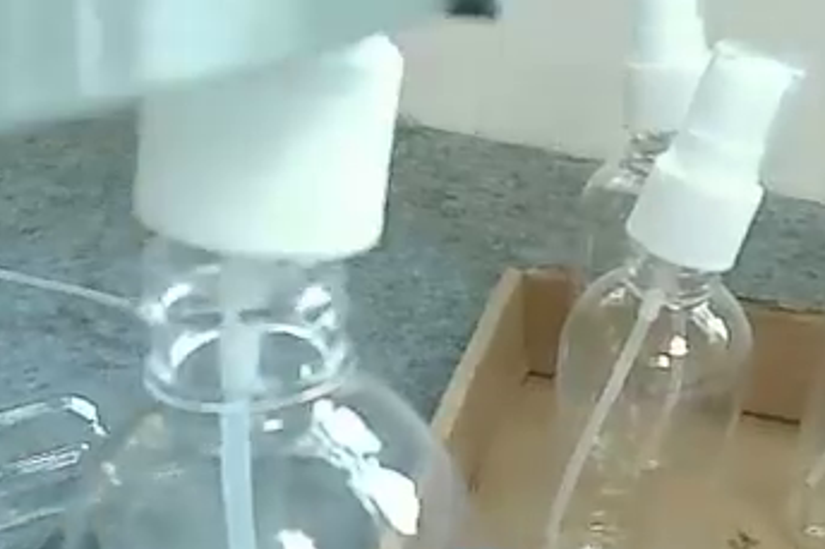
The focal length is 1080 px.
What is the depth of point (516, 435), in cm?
33.8
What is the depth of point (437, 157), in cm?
48.3
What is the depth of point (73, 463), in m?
0.340
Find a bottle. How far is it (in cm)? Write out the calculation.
Location: (658, 334)
Edge pixels: (569, 317), (749, 348)
Size in the image = √((749 − 569)² + (348 − 317)²) = 183 px
True size ≈ 3.9 cm
Depth = focal length × true size ÷ size in the image = 1080 × 3.9 ÷ 183 = 23.0 cm
